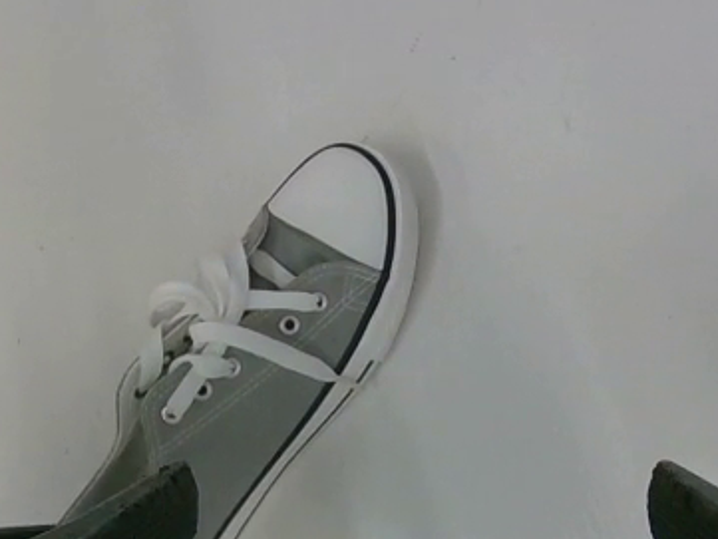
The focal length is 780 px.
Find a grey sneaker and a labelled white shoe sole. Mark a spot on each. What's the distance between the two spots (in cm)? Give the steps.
Grey sneaker: at (257, 353), depth: about 34.4 cm
Labelled white shoe sole: at (376, 341), depth: about 37.8 cm
Difference in the image plane: about 5.1 cm
Depth difference = 37.8 - 34.4 = 3.4 cm
Distance = sqrt(difference in the image plane^2 + depth difference^2) = sqrt(5.1^2 + 3.4^2) = 6.1 cm
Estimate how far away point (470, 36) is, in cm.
41.4
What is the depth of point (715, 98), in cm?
37.5
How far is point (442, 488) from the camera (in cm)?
37.1
